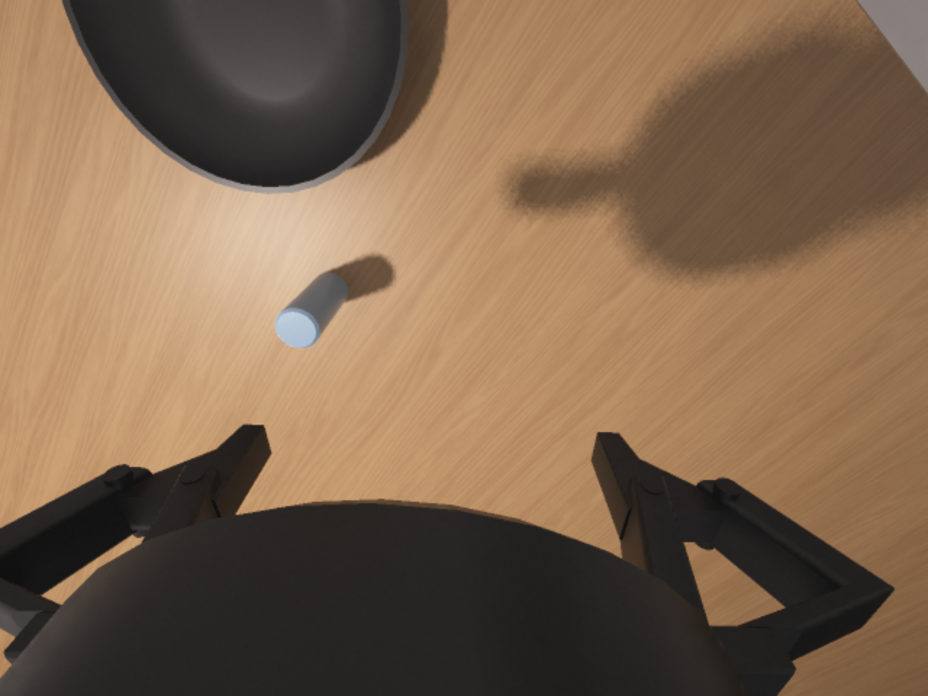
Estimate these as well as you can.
The move that takes the tool tip to the bowl at pixel (250,81), in its own frame, is 3.8 in to the left, 3.4 in up and 6.1 in forward.
Relative to my fingers, the cylinder at pixel (311,311) is on my left.
Measured from the fingertips, the spot at pixel (463,427) is 7.8 in away.
Relative to the gripper, the spot at pixel (48,379) is on the left.
Compared with the fingertips, the spot at pixel (19,431) sits off to the side by 12.3 in to the left.
